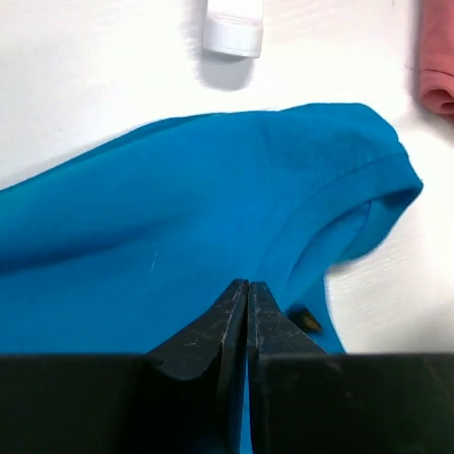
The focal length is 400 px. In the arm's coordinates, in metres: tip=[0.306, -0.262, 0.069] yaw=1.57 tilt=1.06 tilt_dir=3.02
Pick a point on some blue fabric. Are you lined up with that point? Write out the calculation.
Blue fabric: pixel (101, 254)
Going straight down, the gripper lands at: (229, 293)
Offset right in the picture ≈ -0.059 m
Offset up in the picture ≈ 0.016 m
Picture right, in the arm's axes = (cos(yaw), sin(yaw)) = (cos(1.57), sin(1.57)) = (0.001, 1.000)
Picture up, in the arm's axes = (-sin(yaw), cos(yaw)) = (-1.000, 0.001)
Move = offset right × picture right + offset up × picture up = -0.059 × (0.001, 1.000) + 0.016 × (-1.000, 0.001) = (-0.016, -0.059) m
Target = tip + move = (0.306, -0.262) + (-0.016, -0.059) = (0.290, -0.321) m
Length of the move = √((-0.016)² + (-0.059)²) = 0.061 m
Lined up (within 0.02 m)? 0.061 ≥ 0.02, so no
